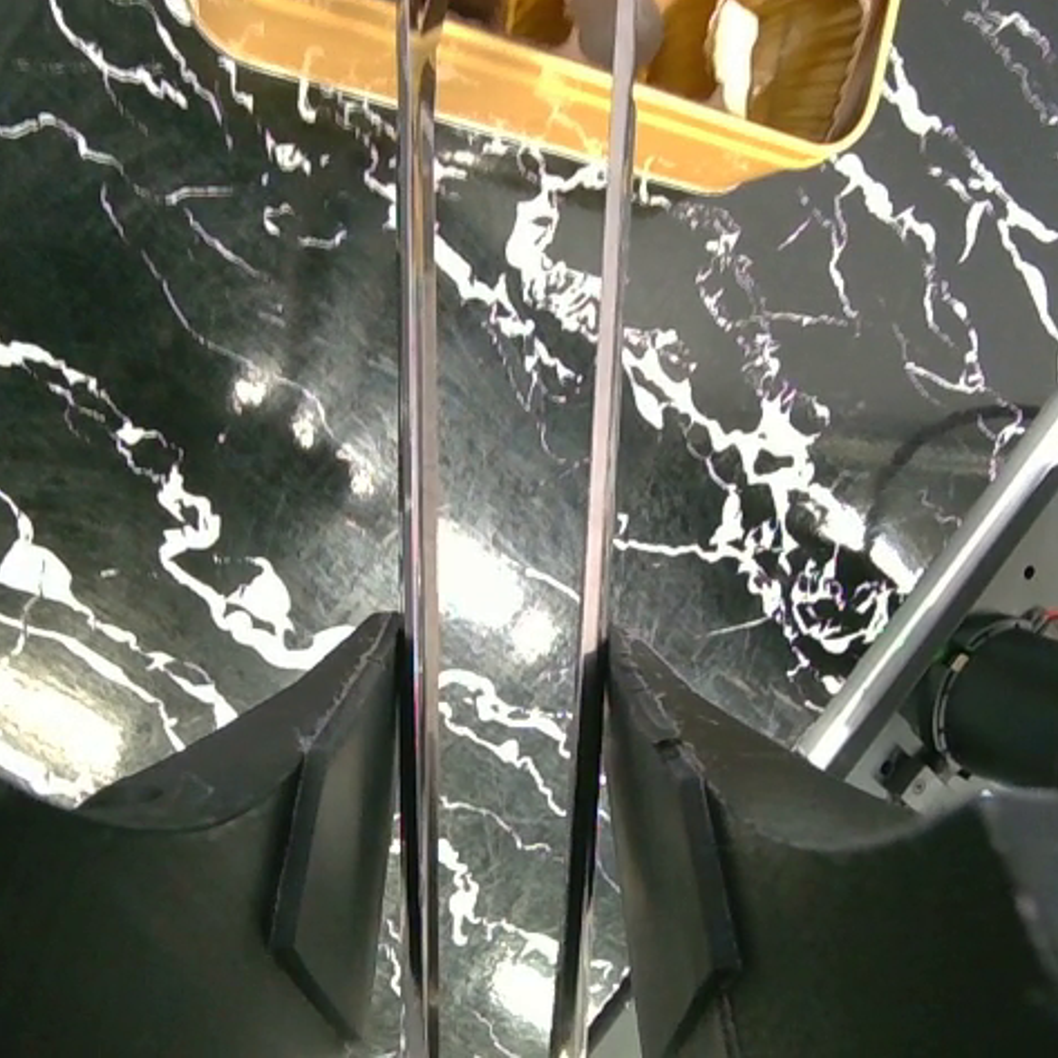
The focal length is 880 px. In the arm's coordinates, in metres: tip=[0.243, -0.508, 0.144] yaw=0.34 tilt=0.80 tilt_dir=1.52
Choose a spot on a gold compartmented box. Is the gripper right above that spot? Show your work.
Gold compartmented box: pixel (515, 74)
Going straight down, the gripper lands at: (354, 537)
Gap right in the image ≈ 0.031 m
Gap up in the image ≈ 0.122 m
Image right, in the arm's axes = (cos(yaw), sin(yaw)) = (cos(0.34), sin(0.34)) = (0.943, 0.333)
Image up, in the arm's axes = (-sin(yaw), cos(yaw)) = (-0.333, 0.943)
Move = gap right × image right + gap up × image up = 0.031 × (0.943, 0.333) + 0.122 × (-0.333, 0.943) = (-0.011, 0.125) m
Goal = tip + move = (0.243, -0.508) + (-0.011, 0.125) = (0.232, -0.383) m
Length of the move = √((-0.011)² + 0.125²) = 0.125 m
Lined up (within 0.02 m)? 0.125 ≥ 0.02, so no
